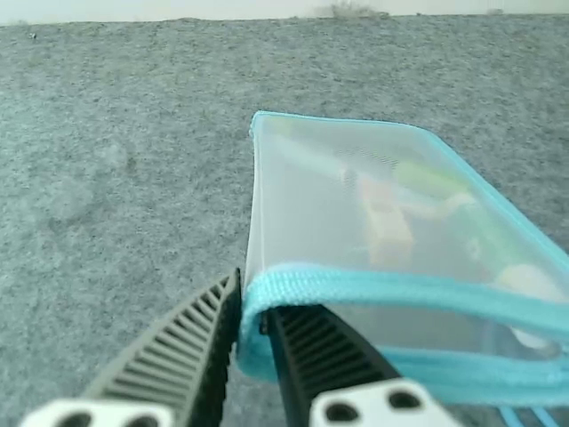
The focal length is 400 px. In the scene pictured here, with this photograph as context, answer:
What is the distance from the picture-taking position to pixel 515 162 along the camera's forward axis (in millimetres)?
250

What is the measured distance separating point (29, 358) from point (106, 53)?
0.232 metres

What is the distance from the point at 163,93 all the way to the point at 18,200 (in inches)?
4.61

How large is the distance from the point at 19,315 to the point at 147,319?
66mm

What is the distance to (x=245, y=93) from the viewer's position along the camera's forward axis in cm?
28.8

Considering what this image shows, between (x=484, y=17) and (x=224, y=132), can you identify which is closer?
(x=224, y=132)

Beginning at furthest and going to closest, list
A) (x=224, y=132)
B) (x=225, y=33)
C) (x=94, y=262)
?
(x=225, y=33) → (x=224, y=132) → (x=94, y=262)

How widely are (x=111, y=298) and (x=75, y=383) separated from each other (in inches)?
1.65

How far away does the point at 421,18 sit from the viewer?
338mm

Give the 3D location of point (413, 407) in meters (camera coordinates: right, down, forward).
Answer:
(0.024, 0.035, 0.075)

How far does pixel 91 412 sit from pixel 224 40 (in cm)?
30.9

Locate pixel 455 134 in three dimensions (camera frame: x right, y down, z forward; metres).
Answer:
(0.112, -0.054, 0.263)

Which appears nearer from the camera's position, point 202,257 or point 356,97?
point 202,257

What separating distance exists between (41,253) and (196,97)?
143 millimetres

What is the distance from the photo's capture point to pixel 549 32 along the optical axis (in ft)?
1.057

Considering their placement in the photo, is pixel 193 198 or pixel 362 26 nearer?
pixel 193 198

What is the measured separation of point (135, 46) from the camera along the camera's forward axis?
0.320 metres

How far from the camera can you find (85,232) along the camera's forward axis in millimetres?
228

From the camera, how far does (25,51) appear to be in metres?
0.320

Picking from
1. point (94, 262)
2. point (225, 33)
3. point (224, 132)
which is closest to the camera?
point (94, 262)

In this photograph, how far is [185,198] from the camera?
23.9 cm

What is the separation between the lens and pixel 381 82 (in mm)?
292

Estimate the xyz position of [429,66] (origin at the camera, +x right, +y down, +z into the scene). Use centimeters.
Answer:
(10.9, -11.4, 30.2)
